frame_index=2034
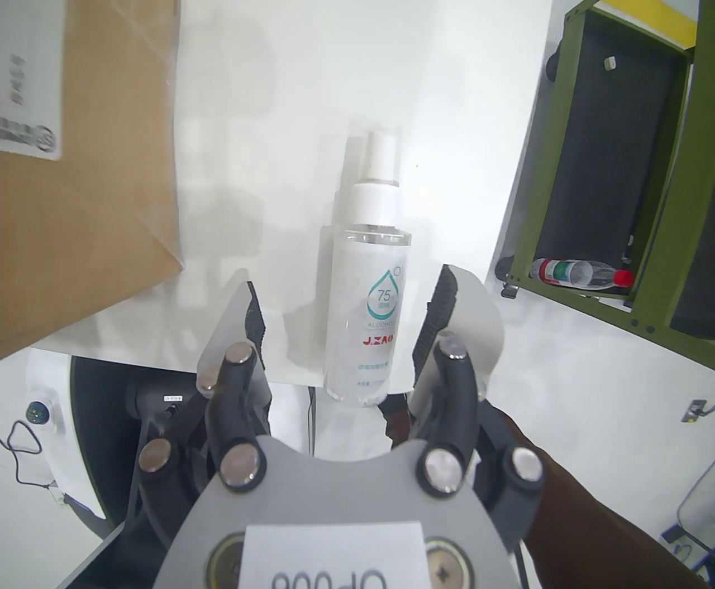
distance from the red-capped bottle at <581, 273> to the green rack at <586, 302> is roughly nine centimetres
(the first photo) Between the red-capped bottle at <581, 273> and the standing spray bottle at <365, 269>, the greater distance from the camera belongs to the red-capped bottle.
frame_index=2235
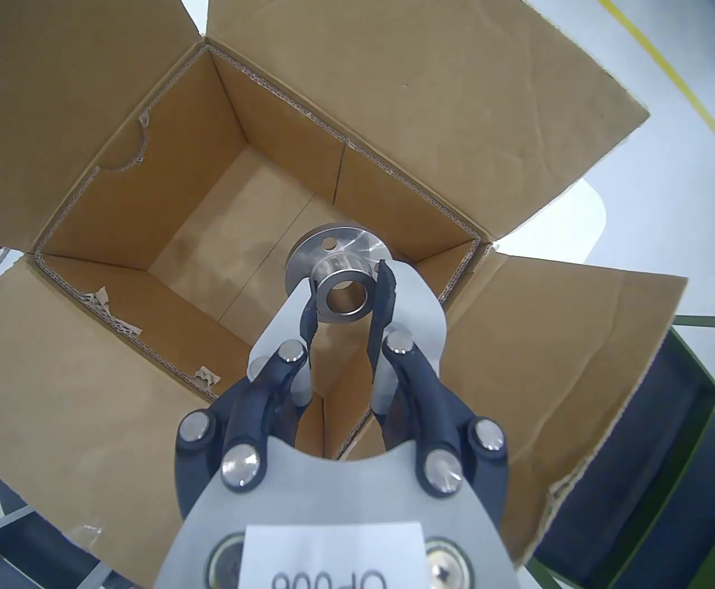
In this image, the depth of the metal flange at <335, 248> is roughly thirteen centimetres.
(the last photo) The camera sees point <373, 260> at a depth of thirteen centimetres.
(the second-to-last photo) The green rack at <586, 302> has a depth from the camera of fifty centimetres.
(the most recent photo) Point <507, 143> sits seventeen centimetres from the camera.
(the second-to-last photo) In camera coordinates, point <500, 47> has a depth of thirteen centimetres.
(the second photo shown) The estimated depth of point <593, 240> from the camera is thirty-four centimetres.
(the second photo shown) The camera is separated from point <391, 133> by nineteen centimetres.
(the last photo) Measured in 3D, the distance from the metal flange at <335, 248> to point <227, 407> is eight centimetres.
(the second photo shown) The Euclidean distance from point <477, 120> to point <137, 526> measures thirty-three centimetres.
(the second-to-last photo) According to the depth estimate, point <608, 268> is fifty-two centimetres from the camera.
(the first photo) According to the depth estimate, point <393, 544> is five centimetres from the camera.
